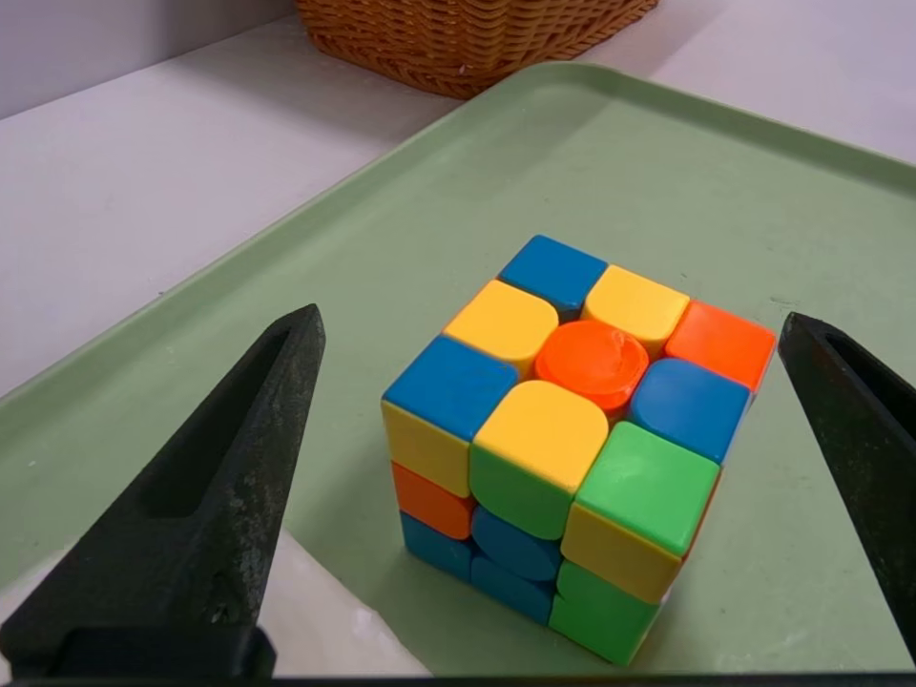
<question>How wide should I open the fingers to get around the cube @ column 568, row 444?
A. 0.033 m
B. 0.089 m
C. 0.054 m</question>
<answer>C. 0.054 m</answer>
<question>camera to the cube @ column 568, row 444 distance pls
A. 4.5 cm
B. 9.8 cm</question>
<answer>B. 9.8 cm</answer>
